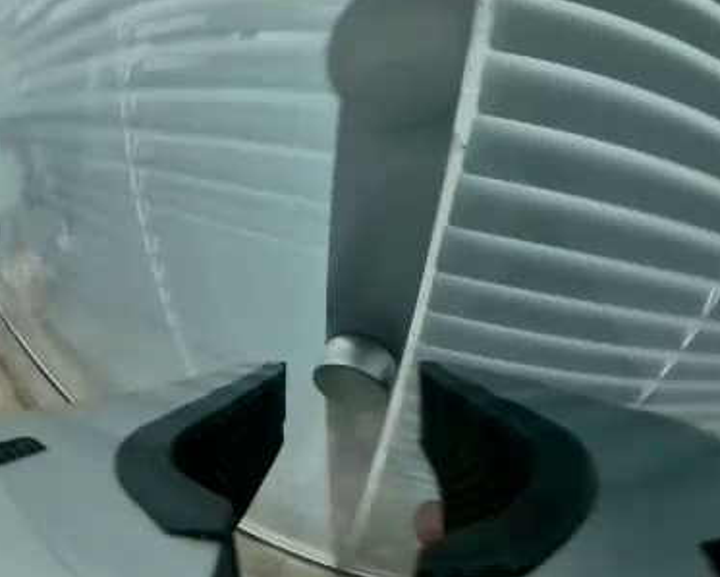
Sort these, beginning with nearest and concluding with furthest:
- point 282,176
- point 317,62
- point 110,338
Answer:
point 317,62, point 282,176, point 110,338

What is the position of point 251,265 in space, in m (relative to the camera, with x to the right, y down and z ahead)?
(-0.060, -0.012, 0.157)

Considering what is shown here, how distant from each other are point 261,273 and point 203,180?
0.195 ft

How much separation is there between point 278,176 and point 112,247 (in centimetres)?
18.3

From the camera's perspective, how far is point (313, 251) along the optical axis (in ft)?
0.461

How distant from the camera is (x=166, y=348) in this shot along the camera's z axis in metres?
0.248

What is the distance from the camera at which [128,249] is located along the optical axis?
0.187 m

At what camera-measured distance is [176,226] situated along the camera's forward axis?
0.515 ft

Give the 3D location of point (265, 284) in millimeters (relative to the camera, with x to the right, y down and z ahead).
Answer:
(-54, -1, 163)

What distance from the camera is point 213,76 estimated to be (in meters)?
0.100

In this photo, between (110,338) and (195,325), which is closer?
(195,325)

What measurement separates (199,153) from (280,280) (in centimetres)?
8.0

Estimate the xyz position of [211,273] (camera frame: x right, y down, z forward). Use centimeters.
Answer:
(-9.3, -0.7, 17.1)

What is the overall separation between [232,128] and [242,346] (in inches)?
5.93

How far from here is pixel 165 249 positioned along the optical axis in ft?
0.565

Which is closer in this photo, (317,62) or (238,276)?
(317,62)

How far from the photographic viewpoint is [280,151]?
0.114 m

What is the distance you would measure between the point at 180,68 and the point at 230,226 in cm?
8.6

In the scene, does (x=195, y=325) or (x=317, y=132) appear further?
(x=195, y=325)

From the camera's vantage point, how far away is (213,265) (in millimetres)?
166

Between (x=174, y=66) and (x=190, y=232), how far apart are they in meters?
0.094

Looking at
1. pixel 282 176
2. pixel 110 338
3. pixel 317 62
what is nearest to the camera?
pixel 317 62

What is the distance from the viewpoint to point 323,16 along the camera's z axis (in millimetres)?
77
